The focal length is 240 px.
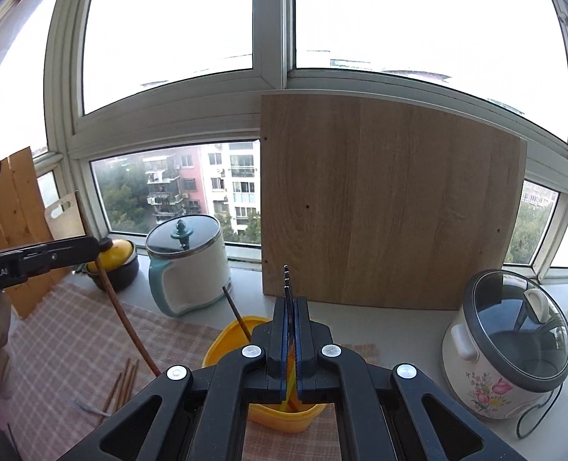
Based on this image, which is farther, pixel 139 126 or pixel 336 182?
pixel 139 126

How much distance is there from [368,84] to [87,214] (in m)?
0.923

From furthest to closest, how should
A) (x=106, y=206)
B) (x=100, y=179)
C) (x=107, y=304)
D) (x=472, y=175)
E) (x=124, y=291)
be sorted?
(x=106, y=206), (x=100, y=179), (x=124, y=291), (x=107, y=304), (x=472, y=175)

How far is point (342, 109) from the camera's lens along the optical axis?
363mm

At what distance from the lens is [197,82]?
1.336 feet

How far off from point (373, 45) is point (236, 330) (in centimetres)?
58.0

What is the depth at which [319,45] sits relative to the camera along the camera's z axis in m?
0.394

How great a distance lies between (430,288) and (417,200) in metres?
0.198

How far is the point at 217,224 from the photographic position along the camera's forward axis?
497 millimetres

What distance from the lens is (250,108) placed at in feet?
1.359

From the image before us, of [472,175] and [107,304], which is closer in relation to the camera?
[472,175]

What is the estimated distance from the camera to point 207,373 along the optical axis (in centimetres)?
7.0

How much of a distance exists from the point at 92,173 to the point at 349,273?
864 millimetres

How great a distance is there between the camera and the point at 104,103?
18.99 inches

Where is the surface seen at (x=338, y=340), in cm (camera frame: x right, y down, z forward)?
(10.2, 20.4, 40.9)

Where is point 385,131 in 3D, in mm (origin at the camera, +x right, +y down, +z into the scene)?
(170, -170, 359)

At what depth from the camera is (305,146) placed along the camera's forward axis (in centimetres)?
39.9

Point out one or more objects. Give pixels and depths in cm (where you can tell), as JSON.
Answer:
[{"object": "yellow bin", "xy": [224, 345], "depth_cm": 26.9}, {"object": "wooden board", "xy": [389, 216], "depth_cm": 40.8}, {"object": "yellow-lidded black pot", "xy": [116, 263], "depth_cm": 49.2}, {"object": "flowered rice cooker", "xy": [506, 349]}, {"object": "chopstick", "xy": [126, 322]}, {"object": "checked cloth", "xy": [71, 341]}]
